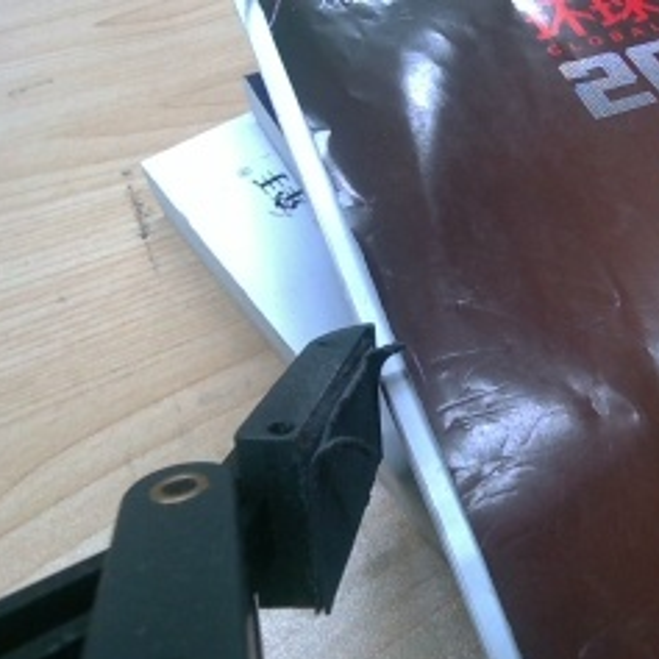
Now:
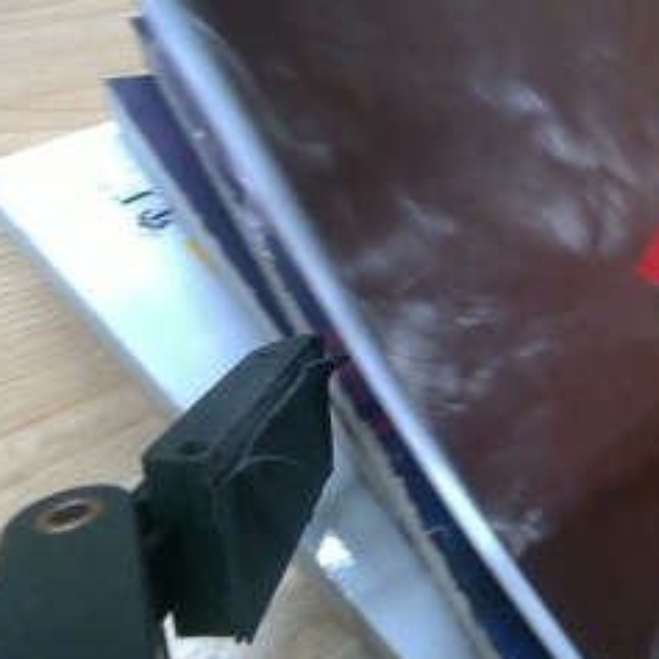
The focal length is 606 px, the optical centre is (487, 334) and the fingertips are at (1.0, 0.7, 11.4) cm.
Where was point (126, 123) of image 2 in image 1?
[260, 114]
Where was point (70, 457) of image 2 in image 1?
[222, 415]
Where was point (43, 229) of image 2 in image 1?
[197, 212]
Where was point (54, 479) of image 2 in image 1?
[210, 433]
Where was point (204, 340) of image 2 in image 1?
[329, 311]
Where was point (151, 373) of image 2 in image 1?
[285, 341]
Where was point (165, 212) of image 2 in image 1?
[297, 193]
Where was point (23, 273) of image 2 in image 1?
[182, 252]
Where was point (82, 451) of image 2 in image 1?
[231, 410]
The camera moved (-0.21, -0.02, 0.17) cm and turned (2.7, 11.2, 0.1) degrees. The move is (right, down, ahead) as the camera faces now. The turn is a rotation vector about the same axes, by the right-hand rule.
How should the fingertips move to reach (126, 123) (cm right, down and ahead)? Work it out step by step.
In image 1: (260, 114)
Lens distortion: small
Corrected for the turn = (260, 114) rotated by (-2.7, -11.2, -0.1) degrees = (117, 126)
Parallax in x = 117 - 126 = -9 px, too small to triangulate
Depth ≈ 14.5 cm
Right of the camera = (x - centre x) × depth / focal length = (126 - 487) × 14.5 / 606 = -8.6 cm
Down from the camera = (y - centre y) × depth / focal length = (123 - 334) × 14.5 / 606 = -5.0 cm
From the fingertips = (right, down, depth) - fingertips = (-8.6, -5.0, 14.5) - (1.0, 0.7, 11.4) = (-9.6, -5.7, 3.1) cm
Between the fingers? no
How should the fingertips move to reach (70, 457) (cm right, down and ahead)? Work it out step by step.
In image 1: (222, 415)
Lens distortion: small
Corrected for the turn = (222, 415) rotated by (-2.7, -11.2, -0.1) degrees = (63, 456)
Parallax in x = 63 - 70 = -7 px, too small to triangulate
Depth ≈ 12.7 cm
Right of the camera = (x - centre x) × depth / focal length = (70 - 487) × 12.7 / 606 = -8.7 cm
Down from the camera = (y - centre y) × depth / focal length = (457 - 334) × 12.7 / 606 = 2.6 cm
From the fingertips = (right, down, depth) - fingertips = (-8.7, 2.6, 12.7) - (1.0, 0.7, 11.4) = (-9.7, 1.9, 1.3) cm
Between the fingers? no
